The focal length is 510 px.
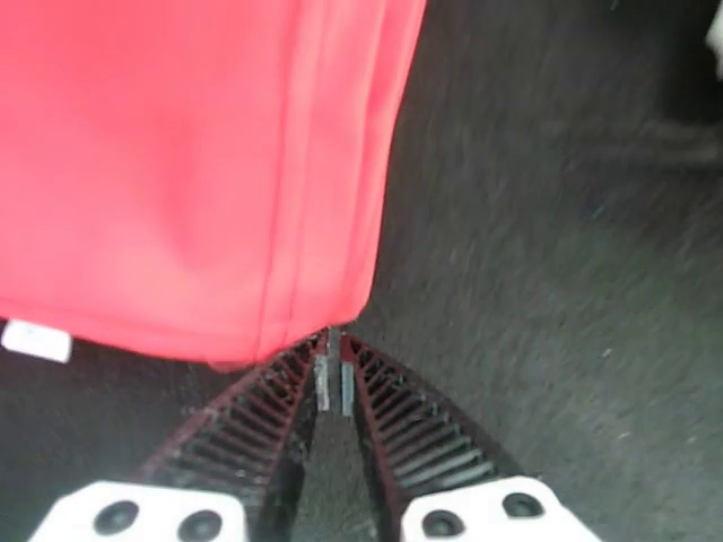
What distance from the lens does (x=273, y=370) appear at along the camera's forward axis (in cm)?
11.7

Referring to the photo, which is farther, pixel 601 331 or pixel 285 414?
pixel 601 331

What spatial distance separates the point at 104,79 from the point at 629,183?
5.52 inches

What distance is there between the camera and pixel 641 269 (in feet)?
0.474

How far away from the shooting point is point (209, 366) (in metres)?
0.144

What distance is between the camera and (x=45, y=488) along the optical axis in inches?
6.33

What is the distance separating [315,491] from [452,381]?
0.056m

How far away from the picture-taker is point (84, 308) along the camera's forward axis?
0.138 meters

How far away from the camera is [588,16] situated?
129mm

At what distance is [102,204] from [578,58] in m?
0.131

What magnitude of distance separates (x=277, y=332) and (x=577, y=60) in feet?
0.351

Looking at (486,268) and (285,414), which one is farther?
(486,268)

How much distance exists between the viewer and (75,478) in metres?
0.160

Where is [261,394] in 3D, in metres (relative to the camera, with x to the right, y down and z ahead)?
(-0.024, 0.026, 0.108)

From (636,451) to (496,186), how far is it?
0.307 feet

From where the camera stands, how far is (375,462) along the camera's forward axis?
0.091 metres

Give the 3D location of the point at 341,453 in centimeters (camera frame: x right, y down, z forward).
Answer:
(-1.1, 5.6, 15.8)

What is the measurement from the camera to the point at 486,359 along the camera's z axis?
0.151 m

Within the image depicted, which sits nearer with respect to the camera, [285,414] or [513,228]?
[285,414]

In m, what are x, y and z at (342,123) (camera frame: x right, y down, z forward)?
(-0.009, -0.037, 0.129)

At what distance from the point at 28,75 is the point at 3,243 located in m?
0.044
